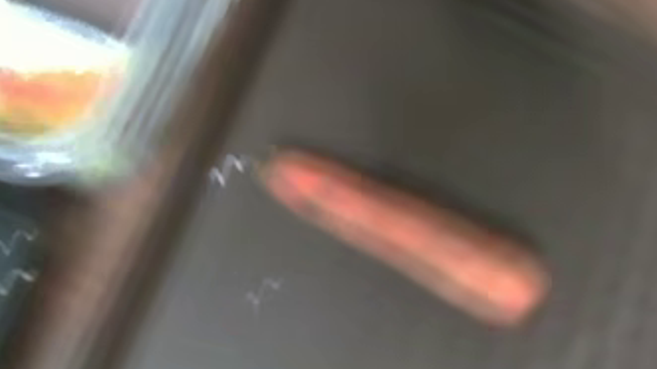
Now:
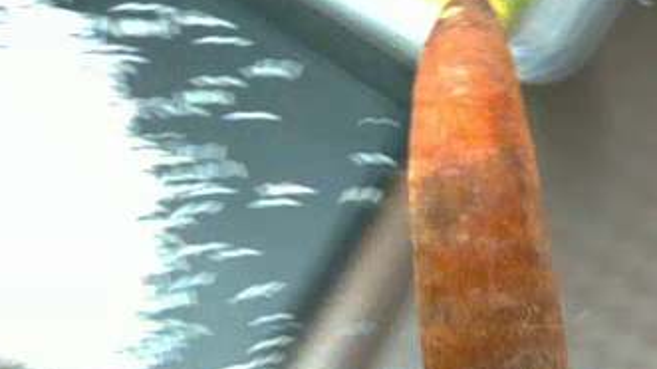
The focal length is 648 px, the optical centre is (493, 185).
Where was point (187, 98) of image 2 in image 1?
out of view
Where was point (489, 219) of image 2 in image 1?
moved
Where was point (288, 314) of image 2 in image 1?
out of view
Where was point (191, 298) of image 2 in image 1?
out of view
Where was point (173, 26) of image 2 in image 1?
out of view
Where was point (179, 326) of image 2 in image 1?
out of view
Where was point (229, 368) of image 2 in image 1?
out of view
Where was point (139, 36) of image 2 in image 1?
out of view
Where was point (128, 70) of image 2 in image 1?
out of view
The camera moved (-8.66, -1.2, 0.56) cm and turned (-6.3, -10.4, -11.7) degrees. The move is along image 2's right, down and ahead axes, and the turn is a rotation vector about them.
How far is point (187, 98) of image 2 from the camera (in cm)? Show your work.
Match in image 1: out of view, so can't triangulate
Estimated depth ≈ 24.9 cm
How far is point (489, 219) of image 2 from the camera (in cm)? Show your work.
Match in image 1: it moved, so can't triangulate
Estimated depth ≈ 9.4 cm
